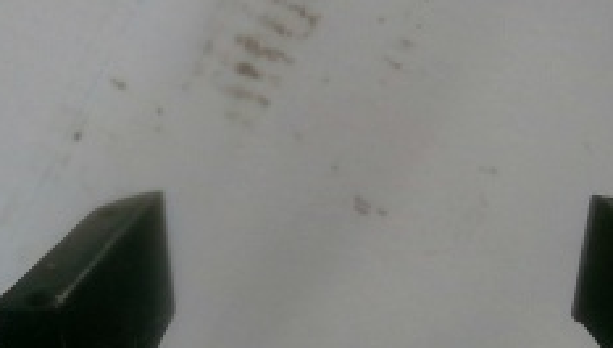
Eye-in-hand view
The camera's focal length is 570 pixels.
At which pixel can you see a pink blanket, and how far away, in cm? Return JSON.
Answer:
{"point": null, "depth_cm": null}
I'm wondering how far the spot at pixel (409, 38) is from the spot at pixel (330, 69). I need it in cm. Return JSON.
Answer:
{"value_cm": 3.8}
Point to any smudges, then give the depth in cm. Return JSON.
Answer:
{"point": [269, 38], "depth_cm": 26.4}
Tell me the distance between the camera and the spot at pixel (159, 43). I need it in cm. Return JSON.
Answer:
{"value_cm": 26.8}
